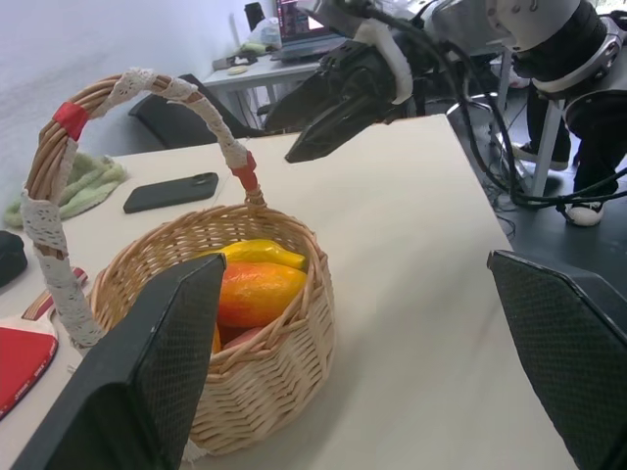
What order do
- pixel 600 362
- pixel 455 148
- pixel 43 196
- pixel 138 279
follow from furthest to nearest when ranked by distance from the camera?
1. pixel 455 148
2. pixel 138 279
3. pixel 43 196
4. pixel 600 362

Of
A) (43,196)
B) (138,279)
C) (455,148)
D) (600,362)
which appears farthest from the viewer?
(455,148)

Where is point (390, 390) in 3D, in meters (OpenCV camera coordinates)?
(0.062, 0.124, 0.304)

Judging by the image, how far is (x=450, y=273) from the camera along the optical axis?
0.397 meters

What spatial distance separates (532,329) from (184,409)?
0.073m

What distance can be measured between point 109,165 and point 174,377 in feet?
2.601

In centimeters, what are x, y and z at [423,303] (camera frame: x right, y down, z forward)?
(10.8, 6.6, 37.1)

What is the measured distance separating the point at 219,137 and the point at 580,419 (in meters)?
0.254

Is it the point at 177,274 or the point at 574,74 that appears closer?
the point at 177,274

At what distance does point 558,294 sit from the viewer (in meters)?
0.074

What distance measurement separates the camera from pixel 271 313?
0.297 m

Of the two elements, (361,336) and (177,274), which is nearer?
(177,274)

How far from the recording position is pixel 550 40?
11.05 inches

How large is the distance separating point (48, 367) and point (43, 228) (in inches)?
11.08

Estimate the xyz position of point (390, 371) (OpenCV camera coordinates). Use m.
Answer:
(0.065, 0.114, 0.318)

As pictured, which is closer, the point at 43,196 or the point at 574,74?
the point at 43,196

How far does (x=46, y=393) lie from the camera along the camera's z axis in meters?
0.369

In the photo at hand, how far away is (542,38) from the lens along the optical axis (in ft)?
0.921

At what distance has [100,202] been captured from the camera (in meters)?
0.708

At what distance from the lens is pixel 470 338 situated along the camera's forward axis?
13.02 inches

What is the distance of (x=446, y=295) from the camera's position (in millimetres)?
375

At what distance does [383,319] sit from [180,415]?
31.0 centimetres

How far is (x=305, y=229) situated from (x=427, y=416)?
171 mm
